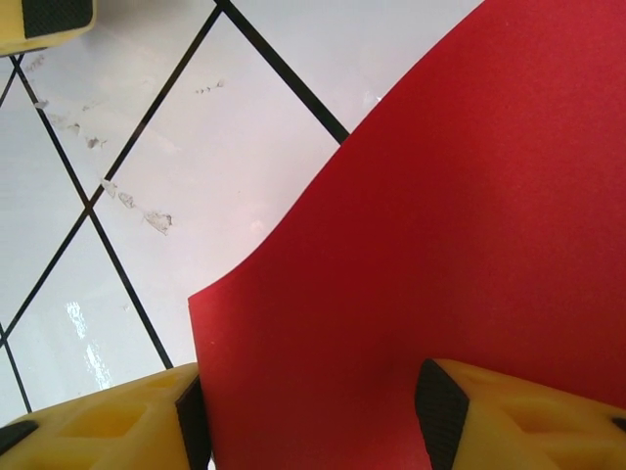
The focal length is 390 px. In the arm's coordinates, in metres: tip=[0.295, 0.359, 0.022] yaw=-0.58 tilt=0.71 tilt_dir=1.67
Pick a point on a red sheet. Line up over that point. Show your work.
Red sheet: at (440, 246)
Where the gripper would land: (340, 370)
Offset right in the picture ≈ 0.027 m
Offset up in the picture ≈ 0.032 m
Picture right, in the arm's axes = (cos(yaw), sin(yaw)) = (cos(-0.58), sin(-0.58)) = (0.836, -0.548)
Picture up, in the arm's axes = (-sin(yaw), cos(yaw)) = (0.548, 0.836)
Move = offset right × picture right + offset up × picture up = 0.027 × (0.836, -0.548) + 0.032 × (0.548, 0.836) = (0.040, 0.012) m
Goal = tip + move = (0.295, 0.359) + (0.040, 0.012) = (0.335, 0.371) m
Distance to move = √(0.040² + 0.012²) = 0.042 m
Lined up before moving (within 0.02 m)? 0.042 ≥ 0.02, so no
